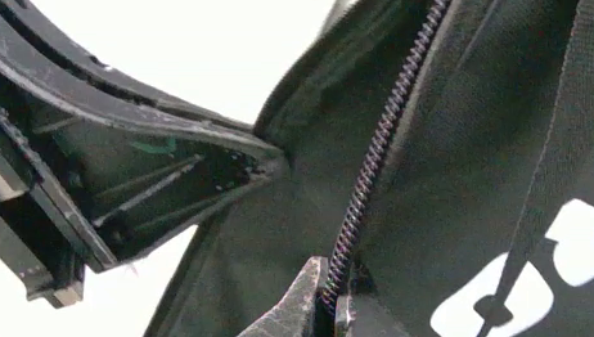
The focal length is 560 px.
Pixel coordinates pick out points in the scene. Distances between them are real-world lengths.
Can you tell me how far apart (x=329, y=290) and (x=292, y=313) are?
0.015 metres

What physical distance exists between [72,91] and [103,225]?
53 mm

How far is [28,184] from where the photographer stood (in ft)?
0.619

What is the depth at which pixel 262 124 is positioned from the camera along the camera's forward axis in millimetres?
232

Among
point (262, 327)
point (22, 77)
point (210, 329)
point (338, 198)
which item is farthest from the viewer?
point (210, 329)

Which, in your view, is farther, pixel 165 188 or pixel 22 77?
pixel 165 188

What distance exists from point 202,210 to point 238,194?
0.016 meters

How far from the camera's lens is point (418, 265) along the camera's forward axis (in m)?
0.242

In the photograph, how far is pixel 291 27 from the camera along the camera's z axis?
638mm

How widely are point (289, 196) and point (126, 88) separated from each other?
0.081 m

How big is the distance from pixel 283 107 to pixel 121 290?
66.9 centimetres

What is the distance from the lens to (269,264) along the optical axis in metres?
0.268

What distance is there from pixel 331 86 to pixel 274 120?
0.029 meters

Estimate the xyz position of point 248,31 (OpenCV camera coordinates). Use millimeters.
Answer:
(-60, -175, 743)

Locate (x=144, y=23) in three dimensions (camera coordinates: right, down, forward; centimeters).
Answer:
(-17.3, -16.5, 67.8)

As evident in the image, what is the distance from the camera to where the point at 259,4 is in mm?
734

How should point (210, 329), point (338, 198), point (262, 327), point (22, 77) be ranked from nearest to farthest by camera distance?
point (262, 327) → point (22, 77) → point (338, 198) → point (210, 329)

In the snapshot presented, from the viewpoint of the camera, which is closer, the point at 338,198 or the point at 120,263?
the point at 120,263

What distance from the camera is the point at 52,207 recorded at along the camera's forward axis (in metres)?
0.201

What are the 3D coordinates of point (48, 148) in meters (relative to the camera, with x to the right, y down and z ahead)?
(-0.082, -0.006, 0.198)

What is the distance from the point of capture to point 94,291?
80.7cm

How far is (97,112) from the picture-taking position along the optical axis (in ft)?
0.636

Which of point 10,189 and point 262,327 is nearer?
point 262,327
